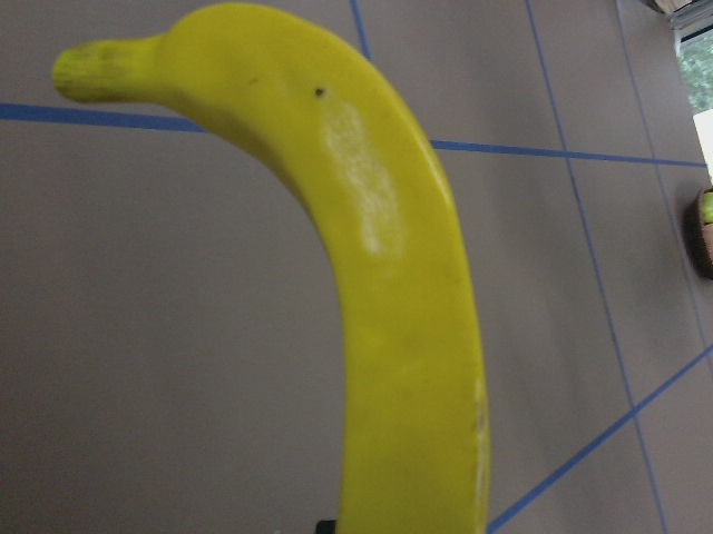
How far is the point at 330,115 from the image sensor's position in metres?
0.121

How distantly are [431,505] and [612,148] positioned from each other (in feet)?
3.084

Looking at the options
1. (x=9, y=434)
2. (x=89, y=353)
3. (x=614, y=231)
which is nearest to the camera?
(x=9, y=434)

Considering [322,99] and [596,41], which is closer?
[322,99]

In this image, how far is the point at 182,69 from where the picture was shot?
0.129 metres

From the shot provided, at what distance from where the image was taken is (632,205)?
92.2 cm

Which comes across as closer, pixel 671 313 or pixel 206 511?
pixel 206 511

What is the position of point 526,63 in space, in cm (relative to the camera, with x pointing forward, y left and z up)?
(75.3, -24.7, 29.9)

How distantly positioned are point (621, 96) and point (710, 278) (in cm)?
46.5

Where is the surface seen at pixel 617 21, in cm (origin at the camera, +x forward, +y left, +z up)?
(105.4, -53.4, 50.7)

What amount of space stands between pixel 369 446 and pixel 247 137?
0.267 feet

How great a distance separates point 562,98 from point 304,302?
61.0cm

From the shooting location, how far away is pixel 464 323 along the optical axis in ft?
0.379

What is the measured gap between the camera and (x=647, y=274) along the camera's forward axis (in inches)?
35.72

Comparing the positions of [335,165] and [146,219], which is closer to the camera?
[335,165]

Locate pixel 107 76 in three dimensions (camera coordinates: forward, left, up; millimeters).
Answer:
(138, 67, 52)

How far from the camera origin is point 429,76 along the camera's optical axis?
58.7 centimetres

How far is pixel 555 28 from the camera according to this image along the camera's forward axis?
0.841m

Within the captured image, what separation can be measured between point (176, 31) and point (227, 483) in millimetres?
304

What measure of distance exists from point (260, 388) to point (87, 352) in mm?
121

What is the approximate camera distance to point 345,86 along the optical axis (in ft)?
0.404

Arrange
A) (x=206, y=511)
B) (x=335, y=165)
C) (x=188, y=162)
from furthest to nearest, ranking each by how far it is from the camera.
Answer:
(x=188, y=162) > (x=206, y=511) > (x=335, y=165)

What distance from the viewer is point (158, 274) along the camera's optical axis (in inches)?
13.63
